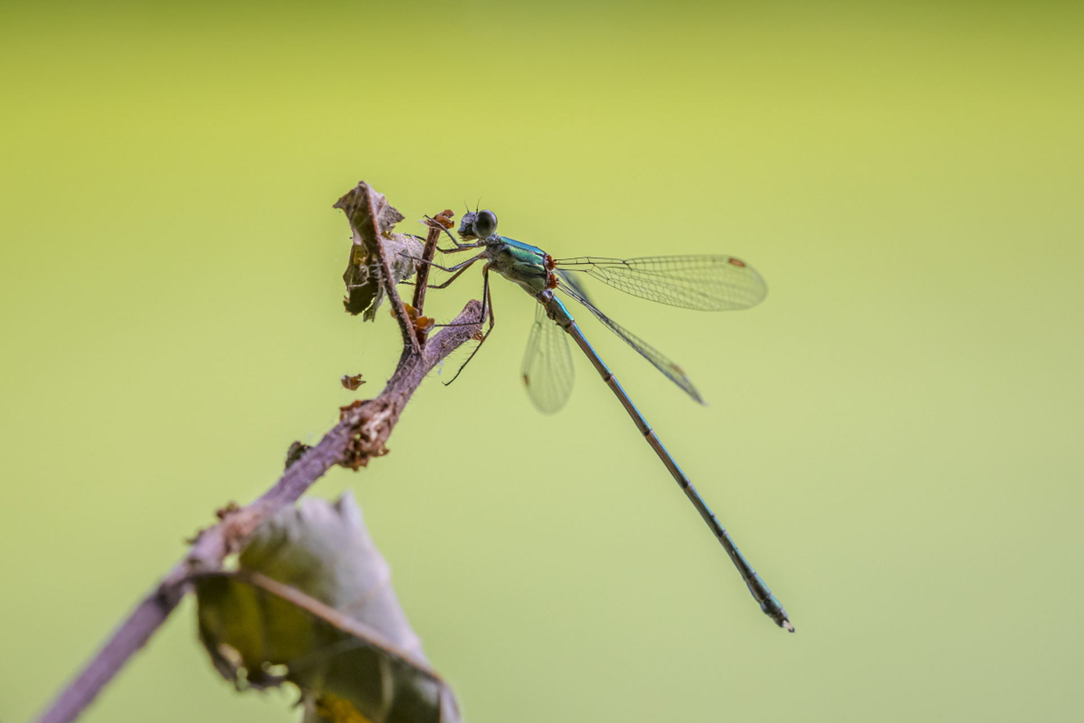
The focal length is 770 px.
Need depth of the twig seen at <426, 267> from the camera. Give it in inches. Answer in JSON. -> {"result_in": 2.6}
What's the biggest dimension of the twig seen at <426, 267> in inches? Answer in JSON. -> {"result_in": 0.4}
